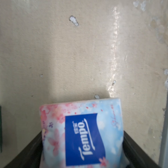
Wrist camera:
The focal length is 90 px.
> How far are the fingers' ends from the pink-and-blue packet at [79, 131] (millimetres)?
33
